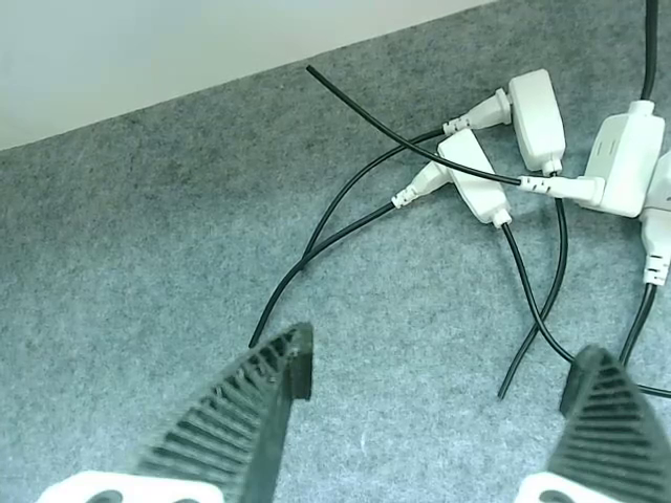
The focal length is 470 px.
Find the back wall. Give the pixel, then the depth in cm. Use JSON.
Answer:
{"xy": [158, 53], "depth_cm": 32.4}

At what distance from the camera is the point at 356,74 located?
1.093 ft

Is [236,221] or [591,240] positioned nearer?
[591,240]

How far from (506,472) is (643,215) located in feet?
0.491

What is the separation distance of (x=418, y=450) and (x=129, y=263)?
9.42 inches

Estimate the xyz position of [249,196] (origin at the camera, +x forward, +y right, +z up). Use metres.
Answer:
(0.333, -0.068, 0.039)

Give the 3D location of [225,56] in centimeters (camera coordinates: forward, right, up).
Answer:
(33.1, -8.3, 13.7)

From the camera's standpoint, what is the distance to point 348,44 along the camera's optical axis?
0.339 m

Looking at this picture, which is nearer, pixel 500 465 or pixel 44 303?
pixel 500 465

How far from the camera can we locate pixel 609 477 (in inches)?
3.18

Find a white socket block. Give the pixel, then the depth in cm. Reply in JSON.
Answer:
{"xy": [624, 157], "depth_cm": 22.8}

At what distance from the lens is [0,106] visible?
358 mm

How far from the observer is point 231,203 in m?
0.336

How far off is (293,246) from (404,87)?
5.16 inches

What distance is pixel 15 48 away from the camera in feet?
1.002

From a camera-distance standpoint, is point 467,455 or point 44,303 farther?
point 44,303

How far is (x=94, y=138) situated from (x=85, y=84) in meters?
0.058

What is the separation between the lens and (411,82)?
31.9 cm

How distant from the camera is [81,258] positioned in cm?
36.3
